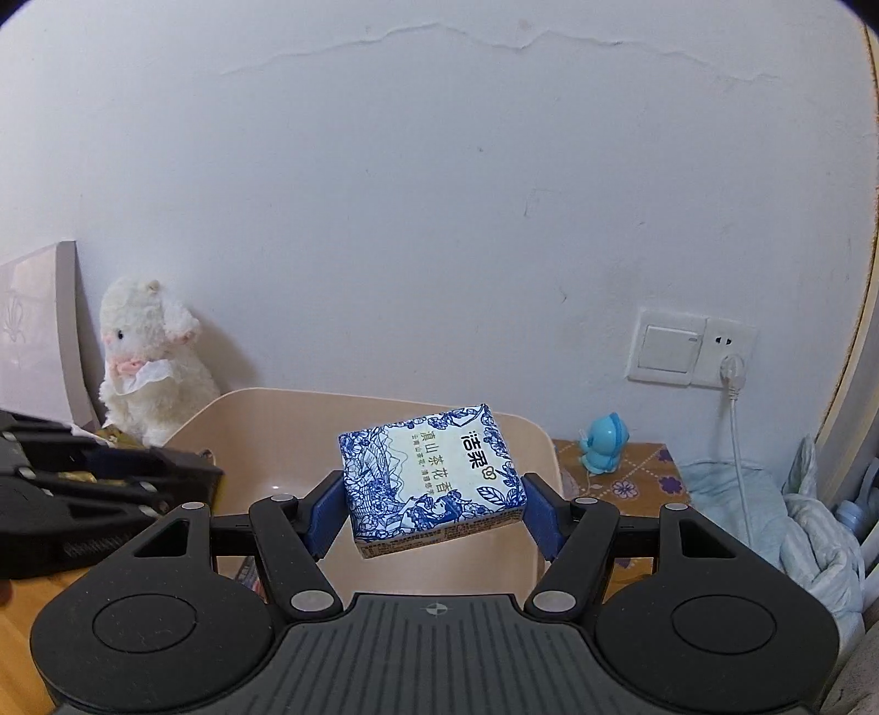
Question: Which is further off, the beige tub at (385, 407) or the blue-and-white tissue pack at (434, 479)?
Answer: the beige tub

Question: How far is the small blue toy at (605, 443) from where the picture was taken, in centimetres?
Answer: 41.2 cm

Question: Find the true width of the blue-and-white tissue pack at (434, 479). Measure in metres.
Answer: 0.056 m

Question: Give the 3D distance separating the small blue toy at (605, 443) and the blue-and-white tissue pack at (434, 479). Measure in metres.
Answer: 0.335 m

